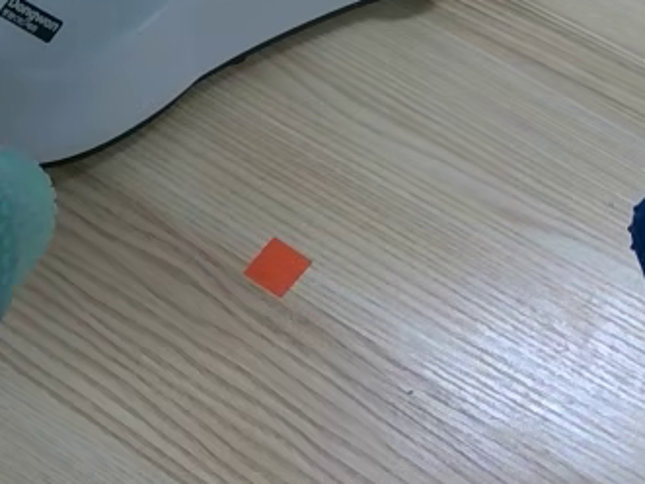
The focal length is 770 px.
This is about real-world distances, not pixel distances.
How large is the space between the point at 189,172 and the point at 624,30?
0.728 ft

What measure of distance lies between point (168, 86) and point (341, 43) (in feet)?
0.29

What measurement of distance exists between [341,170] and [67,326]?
12.3 centimetres

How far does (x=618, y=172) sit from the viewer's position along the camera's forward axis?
32.6 cm

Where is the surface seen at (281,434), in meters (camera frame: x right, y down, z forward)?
(-0.014, 0.068, 0.278)

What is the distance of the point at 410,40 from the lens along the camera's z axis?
355 millimetres

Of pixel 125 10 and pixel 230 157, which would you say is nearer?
pixel 125 10

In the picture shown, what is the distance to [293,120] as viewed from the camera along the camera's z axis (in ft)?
1.10

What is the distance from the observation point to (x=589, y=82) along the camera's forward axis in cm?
34.7

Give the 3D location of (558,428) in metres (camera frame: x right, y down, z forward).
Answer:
(0.087, 0.069, 0.279)

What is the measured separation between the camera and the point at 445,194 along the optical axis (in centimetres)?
32.0

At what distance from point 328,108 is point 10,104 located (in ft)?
0.42

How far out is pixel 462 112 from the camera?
0.34 meters

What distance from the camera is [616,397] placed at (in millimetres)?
284

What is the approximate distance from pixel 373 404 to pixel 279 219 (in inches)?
3.28

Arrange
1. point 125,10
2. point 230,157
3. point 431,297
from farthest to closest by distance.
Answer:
point 230,157 > point 431,297 > point 125,10

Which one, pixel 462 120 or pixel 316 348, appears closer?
pixel 316 348

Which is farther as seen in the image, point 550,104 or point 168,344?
point 550,104

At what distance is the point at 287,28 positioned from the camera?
335 mm

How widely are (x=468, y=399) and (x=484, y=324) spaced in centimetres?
3.0

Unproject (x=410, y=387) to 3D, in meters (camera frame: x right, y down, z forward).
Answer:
(0.033, 0.054, 0.285)

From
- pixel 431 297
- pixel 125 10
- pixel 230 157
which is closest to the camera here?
pixel 125 10

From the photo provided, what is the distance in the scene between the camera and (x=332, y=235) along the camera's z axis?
12.26 inches
